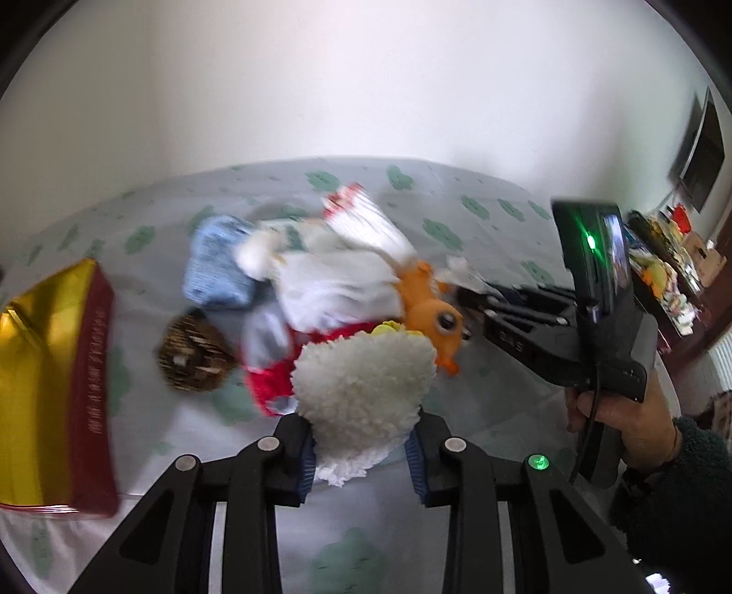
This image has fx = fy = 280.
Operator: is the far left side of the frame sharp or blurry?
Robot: It's blurry, with the gold and red box looking soft.
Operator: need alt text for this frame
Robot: A black two-jaw gripper holds a fluffy white item over a pile of soft things on a leaf-patterned sheet, while a hand holds a second gripper at right.
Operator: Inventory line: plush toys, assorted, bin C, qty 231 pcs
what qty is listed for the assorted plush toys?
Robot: The listed quantity is 231 pcs.
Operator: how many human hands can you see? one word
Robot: One
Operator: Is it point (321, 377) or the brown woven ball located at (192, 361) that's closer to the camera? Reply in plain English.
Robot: Going with point (321, 377).
